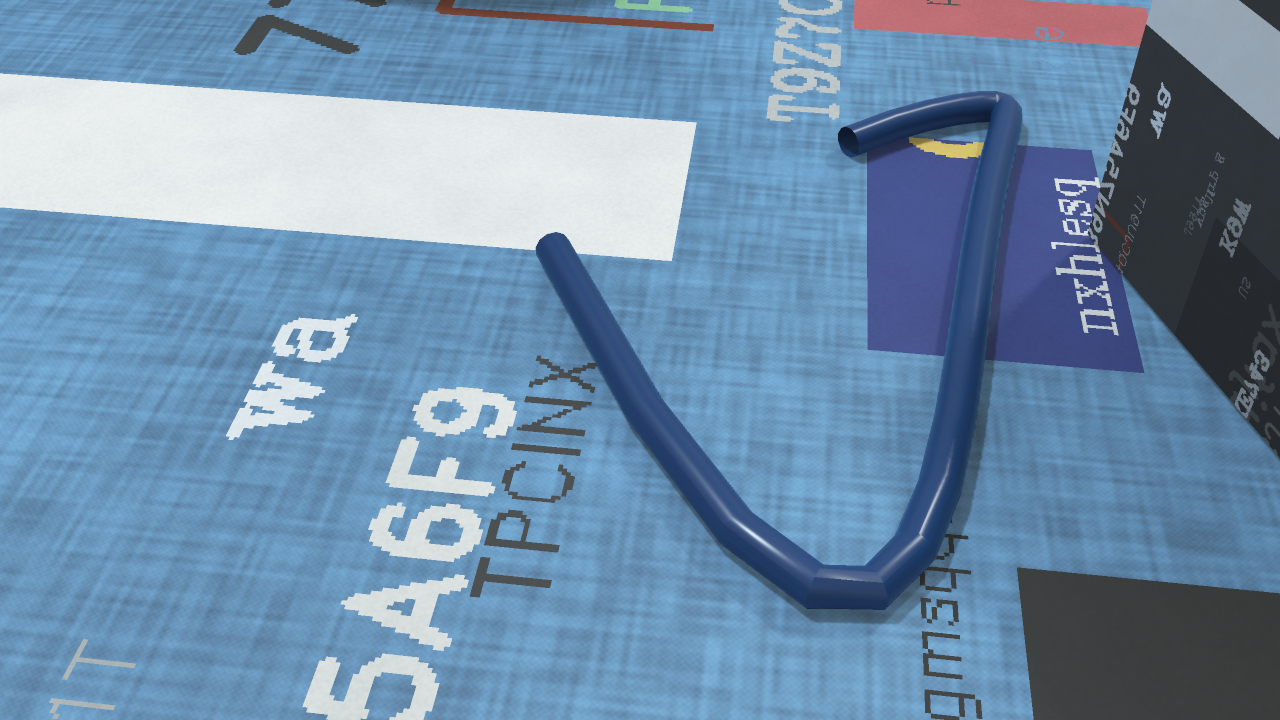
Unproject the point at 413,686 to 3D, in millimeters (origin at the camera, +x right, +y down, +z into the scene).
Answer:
(-29, 41, 167)

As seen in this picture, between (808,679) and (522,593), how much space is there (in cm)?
4.0

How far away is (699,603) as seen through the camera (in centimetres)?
17.7

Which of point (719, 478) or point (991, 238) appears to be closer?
point (719, 478)

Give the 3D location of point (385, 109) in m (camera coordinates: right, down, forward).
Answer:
(-0.052, -0.051, 0.272)

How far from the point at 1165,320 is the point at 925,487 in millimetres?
63

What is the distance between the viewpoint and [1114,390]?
0.209m

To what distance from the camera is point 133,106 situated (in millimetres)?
272

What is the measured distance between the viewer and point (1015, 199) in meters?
0.248

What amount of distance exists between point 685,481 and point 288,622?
57mm

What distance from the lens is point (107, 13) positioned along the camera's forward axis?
303 millimetres

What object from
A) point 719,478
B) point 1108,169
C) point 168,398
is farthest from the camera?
point 1108,169

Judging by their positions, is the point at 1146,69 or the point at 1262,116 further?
the point at 1146,69

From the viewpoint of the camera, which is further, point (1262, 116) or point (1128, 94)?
point (1128, 94)

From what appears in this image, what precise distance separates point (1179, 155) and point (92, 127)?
8.01 inches

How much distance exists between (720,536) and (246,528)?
0.218ft

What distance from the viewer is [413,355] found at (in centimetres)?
21.4

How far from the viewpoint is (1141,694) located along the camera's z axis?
167mm

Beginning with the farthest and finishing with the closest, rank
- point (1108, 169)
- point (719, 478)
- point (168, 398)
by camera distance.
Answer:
point (1108, 169)
point (168, 398)
point (719, 478)

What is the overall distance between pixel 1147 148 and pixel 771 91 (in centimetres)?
8.5

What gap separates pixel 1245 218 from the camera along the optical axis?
19.6 cm

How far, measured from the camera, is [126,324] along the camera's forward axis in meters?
0.220

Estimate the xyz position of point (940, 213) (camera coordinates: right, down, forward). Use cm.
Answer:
(5.5, -2.7, 24.5)
